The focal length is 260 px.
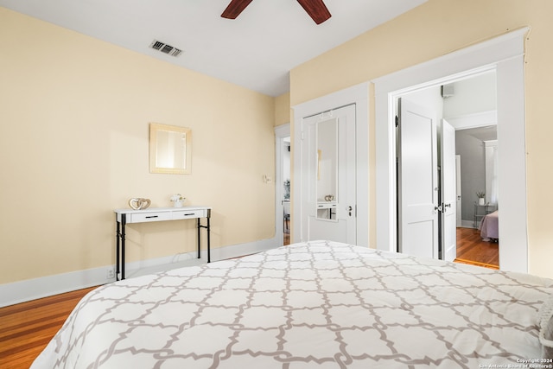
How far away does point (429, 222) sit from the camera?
3248 millimetres

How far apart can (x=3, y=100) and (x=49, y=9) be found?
3.35 ft

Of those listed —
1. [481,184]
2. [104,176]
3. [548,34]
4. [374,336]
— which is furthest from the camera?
[481,184]

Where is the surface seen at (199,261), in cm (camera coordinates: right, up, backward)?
(-116, -116, -385)

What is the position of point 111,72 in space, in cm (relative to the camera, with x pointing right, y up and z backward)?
(-205, 140, -319)

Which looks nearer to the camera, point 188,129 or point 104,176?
point 104,176

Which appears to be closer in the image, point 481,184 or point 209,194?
point 209,194

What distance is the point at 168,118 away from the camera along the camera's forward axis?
365cm

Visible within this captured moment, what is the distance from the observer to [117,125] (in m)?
3.22

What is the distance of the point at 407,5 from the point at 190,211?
3364 millimetres

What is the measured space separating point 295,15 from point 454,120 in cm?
342

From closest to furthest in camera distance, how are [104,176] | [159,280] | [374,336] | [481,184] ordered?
[374,336]
[159,280]
[104,176]
[481,184]

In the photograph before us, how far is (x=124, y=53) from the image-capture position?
10.8ft

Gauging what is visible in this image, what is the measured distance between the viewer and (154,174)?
3510 millimetres

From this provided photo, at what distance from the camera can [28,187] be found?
2.67 metres

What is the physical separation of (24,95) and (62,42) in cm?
72

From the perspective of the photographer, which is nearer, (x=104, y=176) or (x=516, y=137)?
(x=516, y=137)

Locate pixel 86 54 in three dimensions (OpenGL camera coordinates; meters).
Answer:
(-2.23, 1.54, -3.01)

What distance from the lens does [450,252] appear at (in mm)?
3670

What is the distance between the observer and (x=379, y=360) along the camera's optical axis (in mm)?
646

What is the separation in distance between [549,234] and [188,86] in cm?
424

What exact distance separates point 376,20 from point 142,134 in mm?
3112

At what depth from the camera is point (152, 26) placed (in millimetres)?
2797
